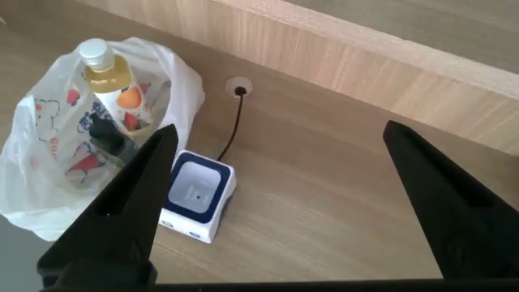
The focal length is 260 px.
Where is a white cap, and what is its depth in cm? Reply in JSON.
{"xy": [96, 53], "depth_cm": 35.4}
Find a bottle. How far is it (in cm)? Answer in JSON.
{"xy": [109, 75], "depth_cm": 37.8}
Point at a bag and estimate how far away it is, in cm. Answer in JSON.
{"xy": [51, 112], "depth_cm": 39.9}
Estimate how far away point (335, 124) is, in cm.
53.5
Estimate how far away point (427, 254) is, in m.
0.427
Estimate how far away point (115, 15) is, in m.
0.635
